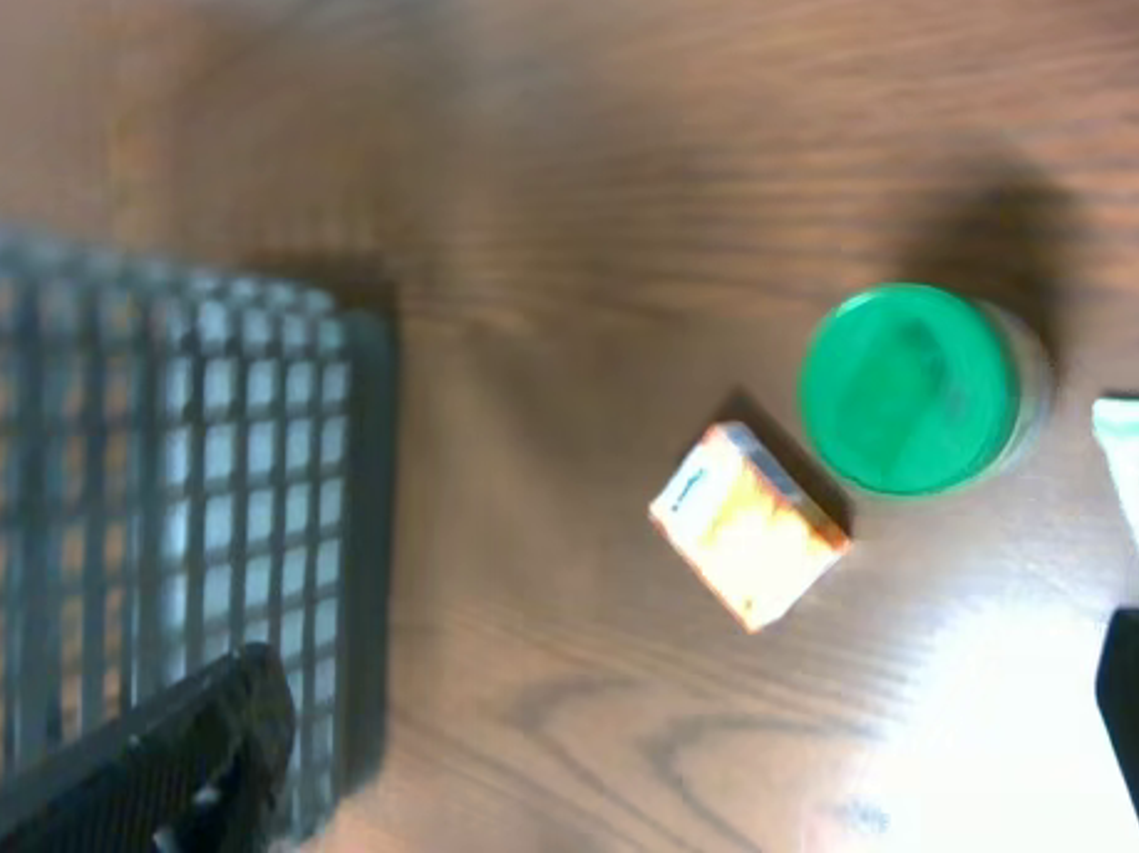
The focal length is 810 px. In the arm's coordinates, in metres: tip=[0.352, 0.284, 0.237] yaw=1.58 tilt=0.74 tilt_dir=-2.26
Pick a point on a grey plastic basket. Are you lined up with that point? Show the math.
Grey plastic basket: pixel (145, 402)
Where the gripper would land if lowered vertically: (1061, 512)
Error right in the image ≈ -0.350 m
Error up in the image ≈ 0.038 m
Image right, in the arm's axes = (cos(yaw), sin(yaw)) = (cos(1.58), sin(1.58)) = (-0.009, 1.000)
Image up, in the arm's axes = (-sin(yaw), cos(yaw)) = (-1.000, -0.009)
Move = error right × image right + error up × image up = -0.350 × (-0.009, 1.000) + 0.038 × (-1.000, -0.009) = (-0.035, -0.350) m
New position = tip + move = (0.352, 0.284) + (-0.035, -0.350) = (0.317, -0.066) m
Distance to move = √((-0.035)² + (-0.350)²) = 0.352 m
Lined up (within 0.02 m)? 0.352 ≥ 0.02, so no
